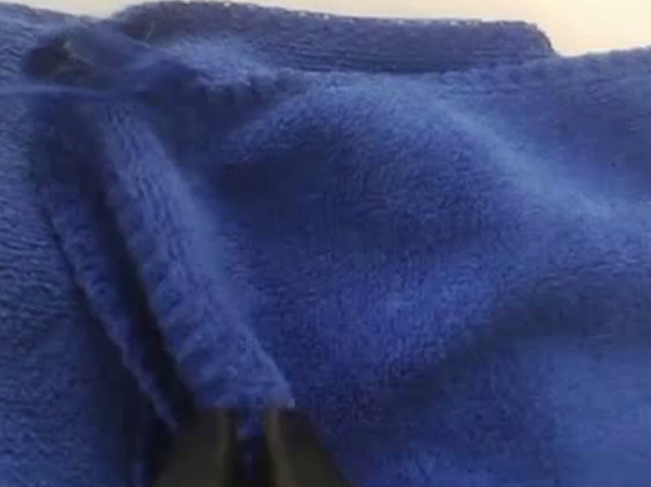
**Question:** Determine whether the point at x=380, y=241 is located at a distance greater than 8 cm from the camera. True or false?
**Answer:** true

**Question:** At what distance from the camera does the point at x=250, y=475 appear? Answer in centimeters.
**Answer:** Roughly 11.2 cm from the viewpoint.

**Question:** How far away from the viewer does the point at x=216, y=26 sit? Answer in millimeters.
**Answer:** Somewhere near 155 mm.

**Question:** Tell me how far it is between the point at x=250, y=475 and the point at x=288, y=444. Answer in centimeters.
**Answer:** Straight line: 1.2 cm.

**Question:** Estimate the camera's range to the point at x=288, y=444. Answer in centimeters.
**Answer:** Maybe 10.3 cm.

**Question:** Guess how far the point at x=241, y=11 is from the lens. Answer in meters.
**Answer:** The camera is 0.158 m from the point at x=241, y=11.

